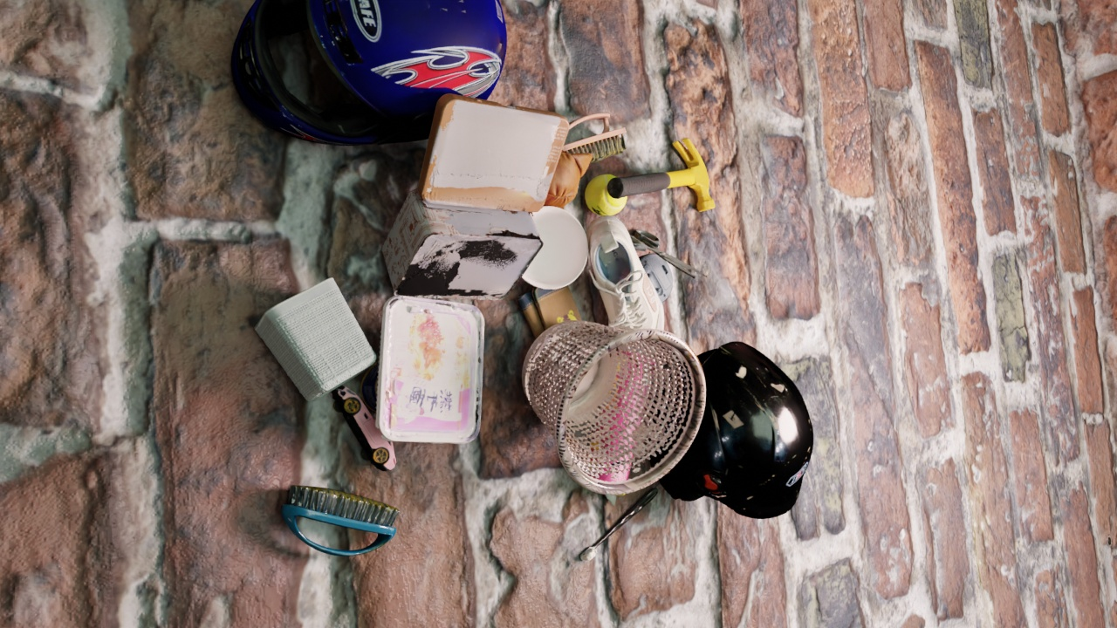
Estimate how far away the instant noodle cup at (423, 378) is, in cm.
98.5
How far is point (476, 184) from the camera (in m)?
0.954
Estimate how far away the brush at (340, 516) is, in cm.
95.5
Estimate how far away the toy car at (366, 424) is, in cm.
98.8
